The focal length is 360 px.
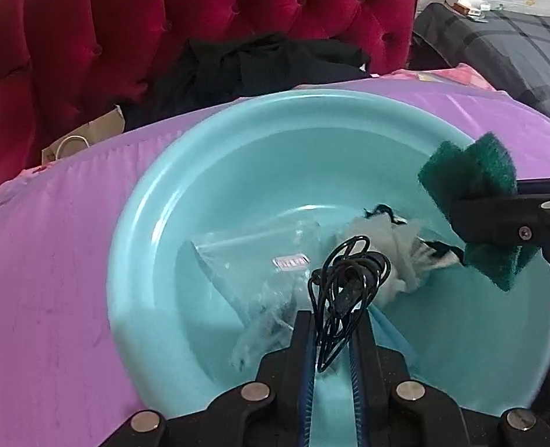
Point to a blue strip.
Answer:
[393,339]

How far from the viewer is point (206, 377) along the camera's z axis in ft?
0.67

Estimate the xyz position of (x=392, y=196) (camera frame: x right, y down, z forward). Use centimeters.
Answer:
(9.7, -2.3, 28.9)

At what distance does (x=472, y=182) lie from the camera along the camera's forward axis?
0.12m

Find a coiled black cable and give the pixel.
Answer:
(346, 287)

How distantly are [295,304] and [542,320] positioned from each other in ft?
0.52

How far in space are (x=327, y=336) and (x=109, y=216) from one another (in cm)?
27.3

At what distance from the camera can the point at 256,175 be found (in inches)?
11.02

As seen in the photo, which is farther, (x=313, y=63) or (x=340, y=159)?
(x=313, y=63)

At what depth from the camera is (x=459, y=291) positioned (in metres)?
0.24

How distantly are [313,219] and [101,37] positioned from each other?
79.3cm

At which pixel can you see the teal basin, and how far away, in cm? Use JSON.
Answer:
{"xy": [148, 246], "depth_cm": 21.1}

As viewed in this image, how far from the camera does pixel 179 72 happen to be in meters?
0.70

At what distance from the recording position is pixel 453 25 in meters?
0.96

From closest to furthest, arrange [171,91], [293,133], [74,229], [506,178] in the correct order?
[506,178] → [293,133] → [74,229] → [171,91]

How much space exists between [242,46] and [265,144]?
0.53 meters

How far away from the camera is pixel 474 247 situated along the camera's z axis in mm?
130

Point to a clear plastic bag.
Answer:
(253, 246)

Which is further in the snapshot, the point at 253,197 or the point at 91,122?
the point at 91,122

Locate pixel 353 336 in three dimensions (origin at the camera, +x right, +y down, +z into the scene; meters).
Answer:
(0.024, 0.035, 0.105)

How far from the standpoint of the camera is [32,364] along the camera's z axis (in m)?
0.23
